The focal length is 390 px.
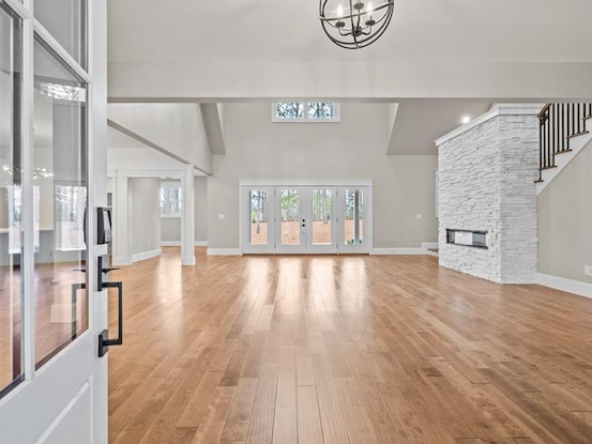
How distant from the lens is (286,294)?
5.52 metres

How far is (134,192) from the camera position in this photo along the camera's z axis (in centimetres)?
953

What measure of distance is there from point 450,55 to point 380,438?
12.2 feet

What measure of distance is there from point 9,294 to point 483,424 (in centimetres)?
221

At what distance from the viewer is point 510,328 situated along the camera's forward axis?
3.80 m

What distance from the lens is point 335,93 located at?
416 centimetres

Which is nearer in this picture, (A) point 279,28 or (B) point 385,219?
(A) point 279,28

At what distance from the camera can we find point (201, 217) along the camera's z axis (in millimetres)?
14217

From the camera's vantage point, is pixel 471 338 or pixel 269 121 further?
pixel 269 121

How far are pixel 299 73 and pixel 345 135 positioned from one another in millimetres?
7587

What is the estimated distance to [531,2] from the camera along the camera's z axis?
3.44 metres

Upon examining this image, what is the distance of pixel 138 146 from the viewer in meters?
8.78

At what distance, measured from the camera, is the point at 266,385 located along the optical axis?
2525 millimetres

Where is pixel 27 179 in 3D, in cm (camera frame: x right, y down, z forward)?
(-53, -8, 77)

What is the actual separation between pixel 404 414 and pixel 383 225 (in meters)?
9.60

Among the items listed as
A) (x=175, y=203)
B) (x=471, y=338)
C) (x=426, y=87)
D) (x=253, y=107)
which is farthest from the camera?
(x=175, y=203)

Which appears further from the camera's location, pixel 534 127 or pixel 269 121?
pixel 269 121

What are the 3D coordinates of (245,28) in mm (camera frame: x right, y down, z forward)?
(-480, -1852, 3716)

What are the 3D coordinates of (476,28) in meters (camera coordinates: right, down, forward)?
(1.73, -1.85, 3.71)

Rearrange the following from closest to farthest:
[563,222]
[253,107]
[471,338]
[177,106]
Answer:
[471,338] < [563,222] < [177,106] < [253,107]

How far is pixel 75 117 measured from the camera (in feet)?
3.34

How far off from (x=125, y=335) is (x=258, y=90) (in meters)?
2.78

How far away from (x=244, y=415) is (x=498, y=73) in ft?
13.5
